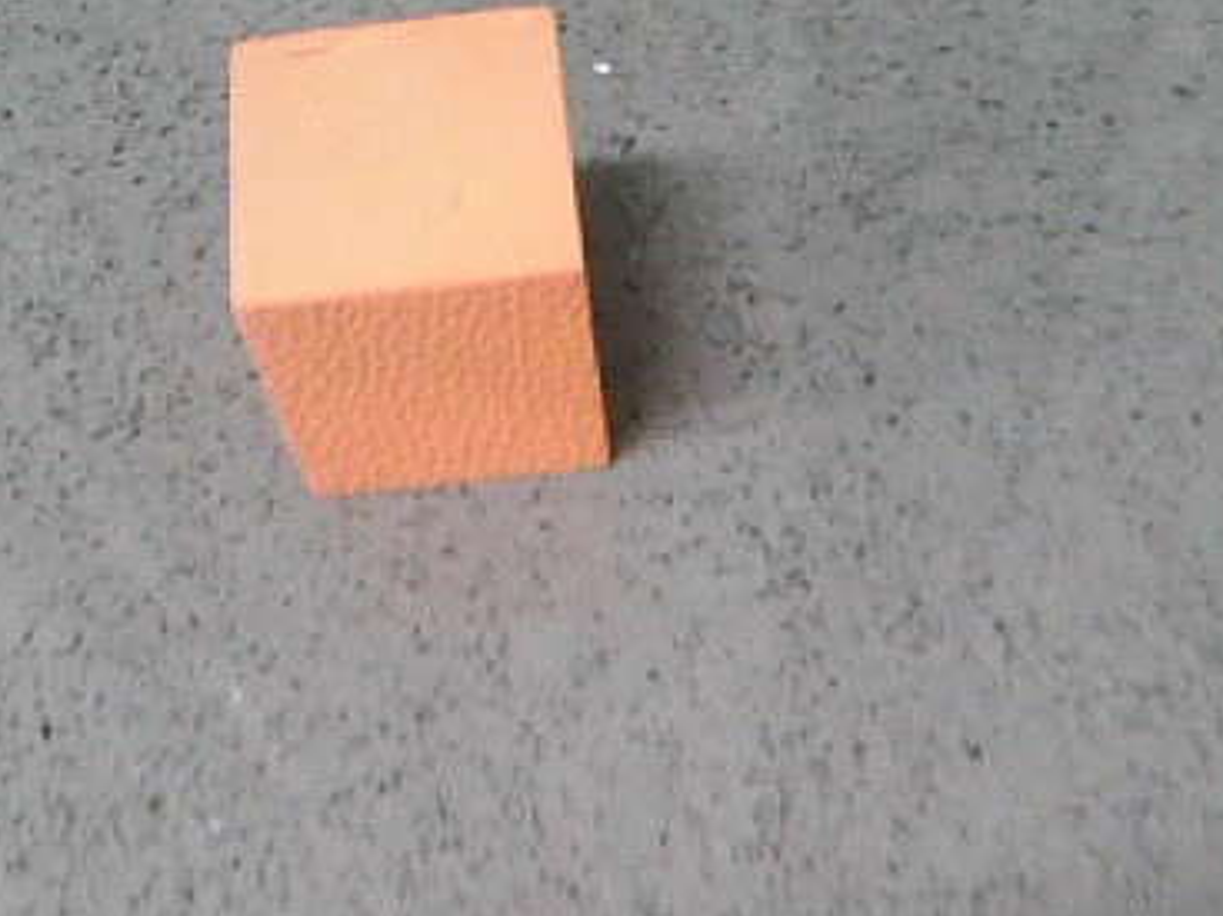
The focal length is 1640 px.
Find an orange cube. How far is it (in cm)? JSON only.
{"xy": [401, 158], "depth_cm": 28.5}
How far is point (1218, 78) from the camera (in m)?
0.362
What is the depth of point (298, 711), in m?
0.307
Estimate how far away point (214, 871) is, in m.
0.293
